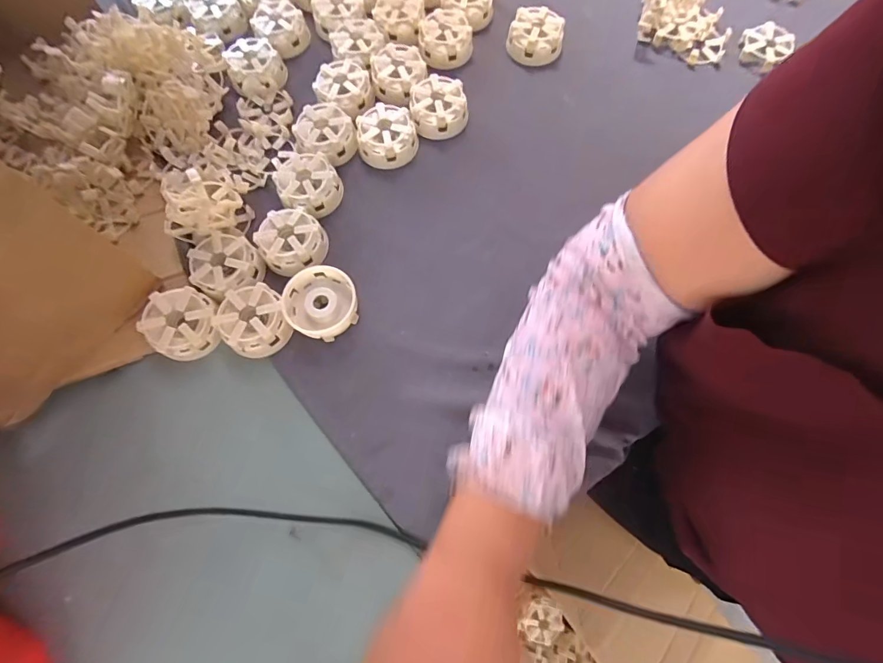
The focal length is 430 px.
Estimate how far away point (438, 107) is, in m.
0.482
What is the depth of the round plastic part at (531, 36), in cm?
53.4
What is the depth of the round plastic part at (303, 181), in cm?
46.4
